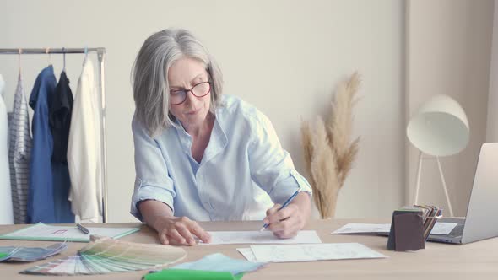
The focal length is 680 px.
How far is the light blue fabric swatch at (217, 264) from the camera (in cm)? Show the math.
Endpoints: (171, 268), (264, 263)
Actual size ≈ 20.9 cm
Apparent size = sqrt((264 - 171)^2 + (268 - 263)^2) = 93 px
Depth = focal length * actual size / apparent size = 680 * 20.9 / 93 = 152.8 cm
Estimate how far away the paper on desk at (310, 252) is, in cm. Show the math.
Endpoints: (253, 255), (377, 251)
Actual size ≈ 30.9 cm
Apparent size = sqrt((377 - 253)^2 + (255 - 251)^2) = 124 px
Depth = focal length * actual size / apparent size = 680 * 30.9 / 124 = 169.5 cm
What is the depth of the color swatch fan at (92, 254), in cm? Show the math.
Endpoints: (26, 269), (184, 258)
Actual size ≈ 37.6 cm
Apparent size = sqrt((184 - 26)^2 + (269 - 258)^2) = 158 px
Depth = focal length * actual size / apparent size = 680 * 37.6 / 158 = 161.8 cm
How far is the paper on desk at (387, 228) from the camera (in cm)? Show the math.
Endpoints: (338, 228), (454, 228)
Actual size ≈ 34.0 cm
Apparent size = 454 - 338 = 116 px
Depth = focal length * actual size / apparent size = 680 * 34.0 / 116 = 199.3 cm
